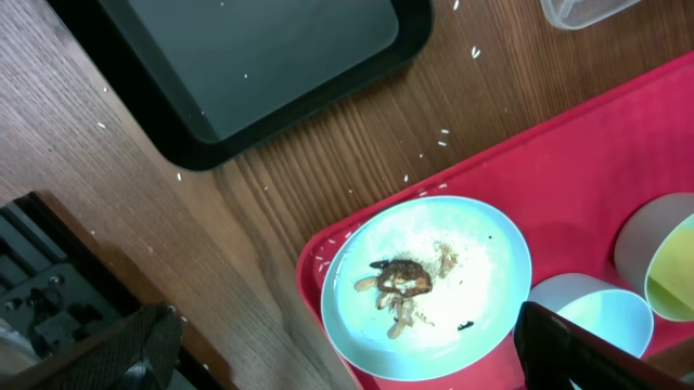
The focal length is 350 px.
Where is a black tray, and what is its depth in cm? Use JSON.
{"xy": [198, 140], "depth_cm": 25.1}
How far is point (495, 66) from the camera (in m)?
0.27
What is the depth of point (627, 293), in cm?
29.6
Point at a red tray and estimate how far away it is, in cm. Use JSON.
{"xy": [572, 174], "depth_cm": 30.3}
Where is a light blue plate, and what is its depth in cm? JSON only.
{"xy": [413, 358], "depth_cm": 33.4}
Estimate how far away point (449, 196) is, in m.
0.28
